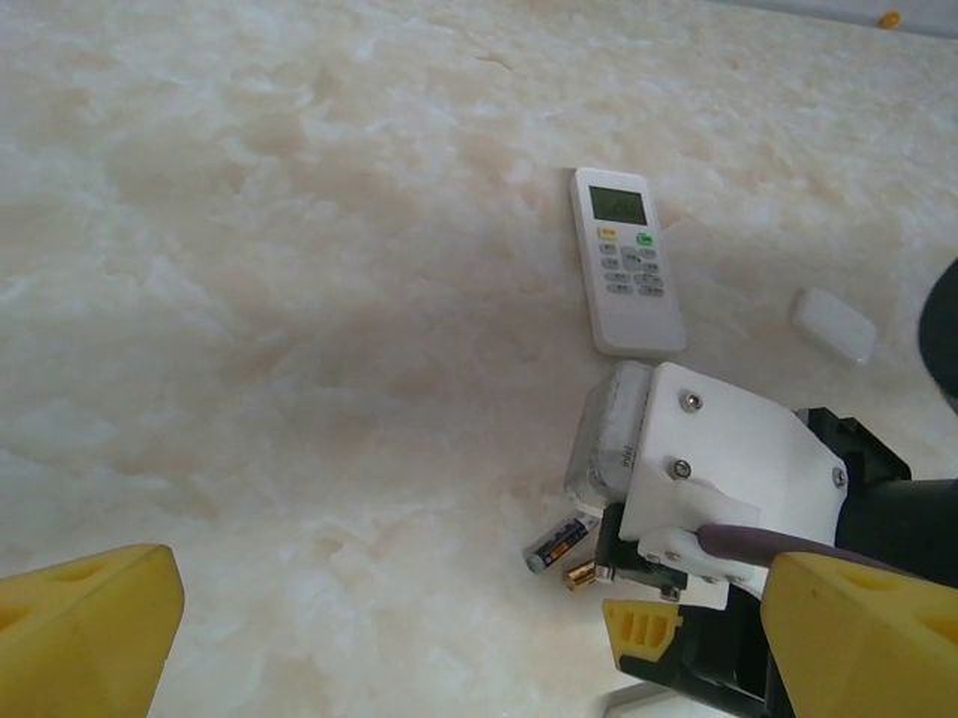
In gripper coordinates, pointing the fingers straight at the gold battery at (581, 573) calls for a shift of 0.052 meters to the right and 0.141 meters down.
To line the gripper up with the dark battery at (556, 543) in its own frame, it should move 0.040 meters to the right and 0.129 meters down.
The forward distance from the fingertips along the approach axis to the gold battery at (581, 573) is 0.139 meters.
